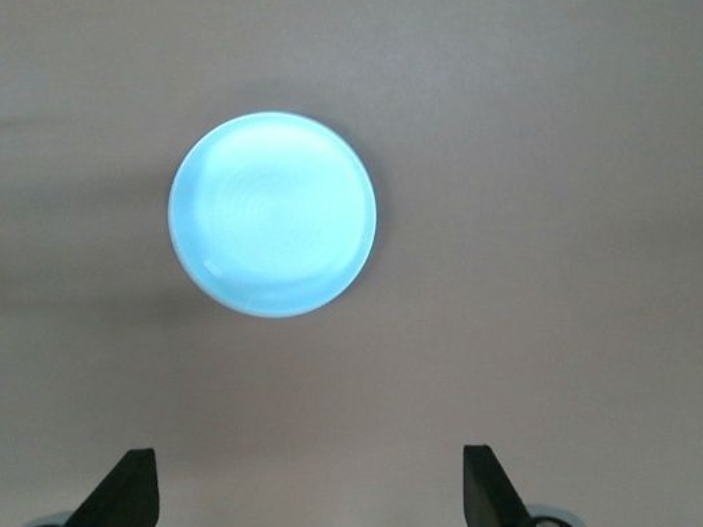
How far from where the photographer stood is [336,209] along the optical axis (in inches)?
18.88

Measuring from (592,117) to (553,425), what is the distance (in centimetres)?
31.8

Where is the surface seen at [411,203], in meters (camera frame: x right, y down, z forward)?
(0.056, -0.055, 0.485)

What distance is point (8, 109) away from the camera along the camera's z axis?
17.41 inches

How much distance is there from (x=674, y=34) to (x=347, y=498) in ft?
1.814

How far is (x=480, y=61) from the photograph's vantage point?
0.454m

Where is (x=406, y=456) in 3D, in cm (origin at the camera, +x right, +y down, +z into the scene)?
(5.9, 20.8, 55.8)

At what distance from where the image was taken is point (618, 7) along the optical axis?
17.65 inches

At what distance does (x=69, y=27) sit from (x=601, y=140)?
475 millimetres

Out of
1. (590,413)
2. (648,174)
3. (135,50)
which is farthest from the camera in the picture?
(590,413)

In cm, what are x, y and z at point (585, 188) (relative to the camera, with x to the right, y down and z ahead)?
(22.0, -7.0, 49.0)

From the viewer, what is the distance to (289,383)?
52.7cm

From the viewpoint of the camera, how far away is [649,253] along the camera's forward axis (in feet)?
1.678

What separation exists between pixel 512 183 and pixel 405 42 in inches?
6.29

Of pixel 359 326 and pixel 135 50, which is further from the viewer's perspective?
pixel 359 326

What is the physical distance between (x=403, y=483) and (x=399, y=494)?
15 millimetres

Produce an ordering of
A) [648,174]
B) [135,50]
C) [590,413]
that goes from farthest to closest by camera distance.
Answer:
[590,413] → [648,174] → [135,50]

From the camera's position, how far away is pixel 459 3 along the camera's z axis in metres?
0.440

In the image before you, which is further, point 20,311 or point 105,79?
point 20,311

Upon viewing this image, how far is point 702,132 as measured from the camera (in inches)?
18.96

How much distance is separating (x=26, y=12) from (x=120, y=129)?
0.115 m

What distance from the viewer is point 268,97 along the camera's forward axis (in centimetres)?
45.3

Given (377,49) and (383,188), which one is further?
(383,188)
